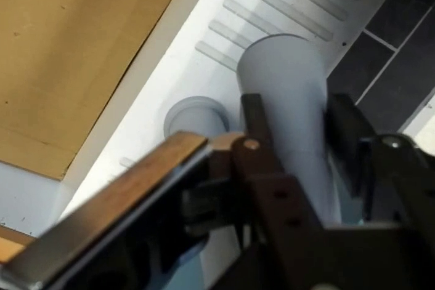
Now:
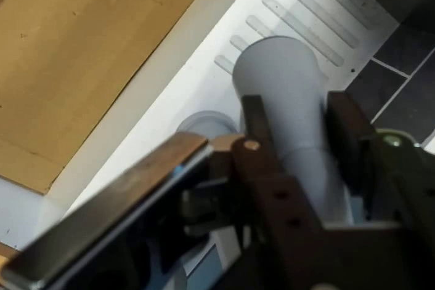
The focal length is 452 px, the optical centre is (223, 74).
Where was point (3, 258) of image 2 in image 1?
[18, 245]
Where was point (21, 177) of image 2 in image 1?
[36, 166]
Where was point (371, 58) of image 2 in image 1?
[363, 30]
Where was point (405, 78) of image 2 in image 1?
[393, 52]
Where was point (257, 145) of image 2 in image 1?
on the gripper
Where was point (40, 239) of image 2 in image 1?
on the gripper
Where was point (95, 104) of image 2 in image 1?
[97, 93]
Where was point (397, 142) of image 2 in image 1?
on the gripper
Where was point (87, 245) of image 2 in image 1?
on the gripper
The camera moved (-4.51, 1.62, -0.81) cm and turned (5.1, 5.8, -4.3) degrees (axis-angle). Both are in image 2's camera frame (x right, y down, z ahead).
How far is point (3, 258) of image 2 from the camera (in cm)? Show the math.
Same point in image 1: (18, 245)
Lens distortion: small
With the camera's turn undone = (18, 245) rotated by (-5.1, -5.8, 4.3) degrees = (-65, 285)
Parallax in x = -65 − 3 = -68 px
Pixels from centre = -65 − 223 = -288 px
Depth = (focal length × move right − pixels from centre × move ahead) / parallax = (452 × (-4.51) − (-288) × (-0.81)) / (-68) = (-2038.52 − 233.28) / (-68) = -2271.8 / (-68) = 33.4 cm
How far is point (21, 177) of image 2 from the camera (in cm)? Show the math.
Same point in image 1: (36, 166)
Lens distortion: small
With the camera's turn undone = (36, 166) rotated by (-5.1, -5.8, 4.3) degrees = (-34, 197)
Parallax in x = -34 − 21 = -55 px
Pixels from centre = -34 − 223 = -257 px
Depth = (focal length × move right − pixels from centre × move ahead) / parallax = (452 × (-4.51) − (-257) × (-0.81)) / (-55) = (-2038.52 − 208.17) / (-55) = -2246.69 / (-55) = 40.8 cm
